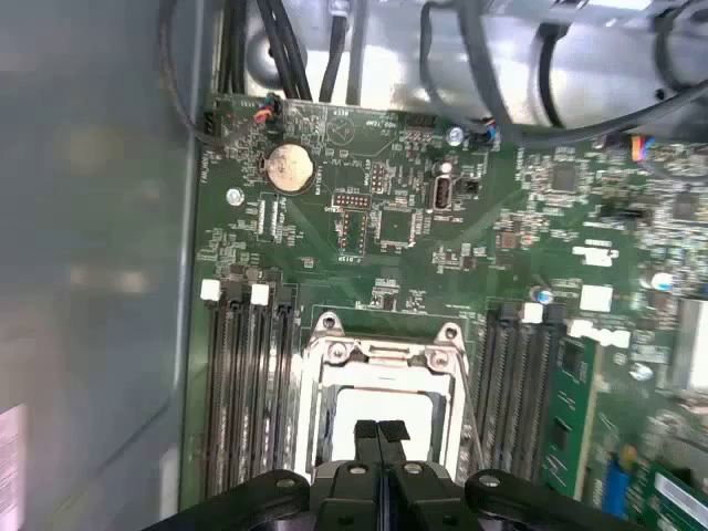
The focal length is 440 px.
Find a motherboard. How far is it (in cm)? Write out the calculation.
Pixel: (389, 257)
Opposite edges: (191, 299), (700, 323)
Apparent size = √((700 − 191)² + (323 − 299)²) = 510 px
Actual size ≈ 23.8 cm
Depth = focal length × actual size / apparent size = 440 × 23.8 / 510 = 20.5 cm
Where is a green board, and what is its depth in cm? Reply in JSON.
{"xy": [360, 246], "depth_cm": 20.3}
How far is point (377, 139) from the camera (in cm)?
19.6
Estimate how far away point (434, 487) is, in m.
0.099
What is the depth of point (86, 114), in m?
0.113
